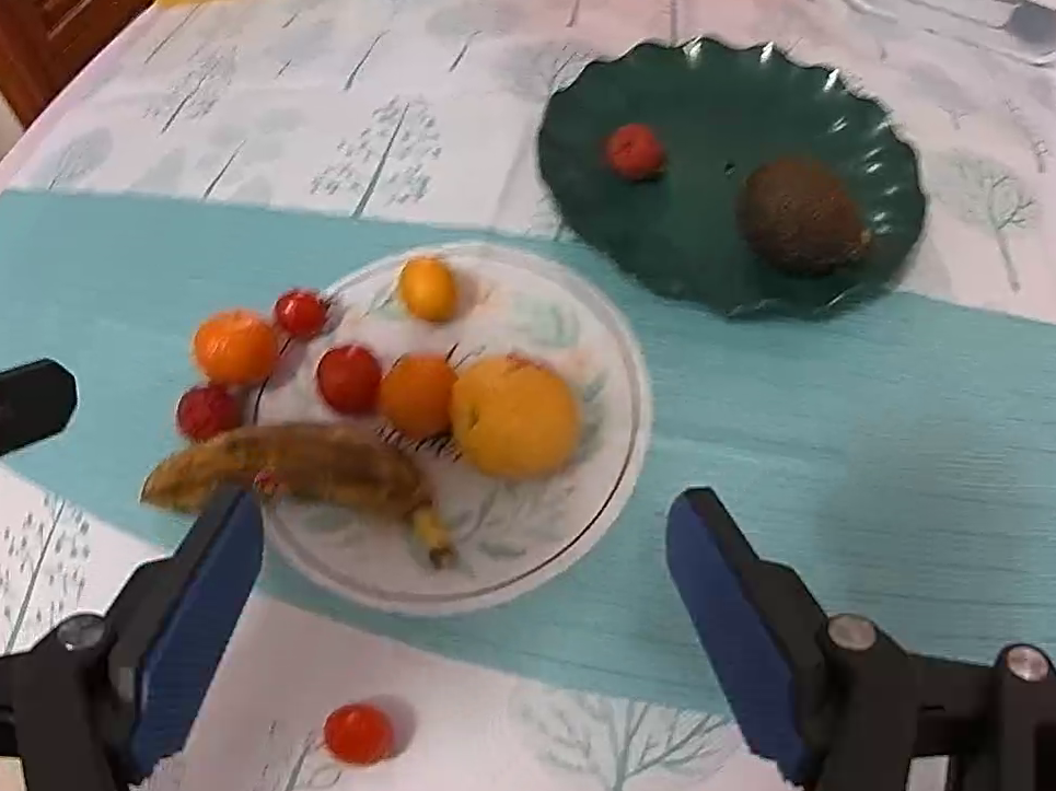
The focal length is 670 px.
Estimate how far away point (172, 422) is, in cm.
34.4
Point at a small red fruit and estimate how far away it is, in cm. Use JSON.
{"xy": [635, 149], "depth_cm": 36.7}
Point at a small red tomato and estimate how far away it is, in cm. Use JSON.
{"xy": [361, 737], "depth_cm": 21.8}
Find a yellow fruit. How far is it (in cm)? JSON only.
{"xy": [513, 411], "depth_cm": 26.4}
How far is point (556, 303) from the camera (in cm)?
35.0
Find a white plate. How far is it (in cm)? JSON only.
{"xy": [519, 534], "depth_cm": 28.1}
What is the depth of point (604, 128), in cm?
41.0
